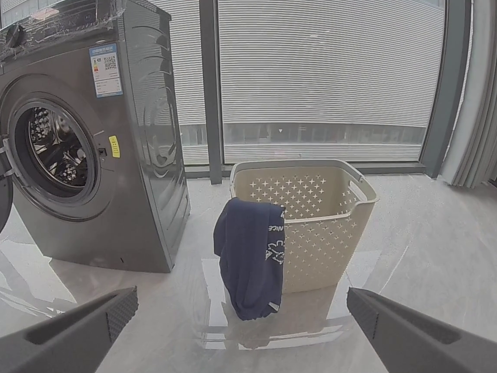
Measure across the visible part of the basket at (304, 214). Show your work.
Physical span: about 41.6 cm
Edge pixels: (302, 159), (309, 290)
Span in the image = sqrt((309 - 302)^2 + (290 - 159)^2) = 131 px
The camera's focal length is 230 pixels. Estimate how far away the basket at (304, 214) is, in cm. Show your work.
Distance from the camera = focal length * physical span / span in the image = 230 * 41.6 / 131 = 73.0 cm
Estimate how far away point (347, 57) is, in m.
1.10
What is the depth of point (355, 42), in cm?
105.3
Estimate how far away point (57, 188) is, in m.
0.63
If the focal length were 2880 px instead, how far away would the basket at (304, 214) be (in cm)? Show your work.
Distance from the camera = focal length * physical span / span in the image = 2880 * 41.6 / 131 = 914.6 cm
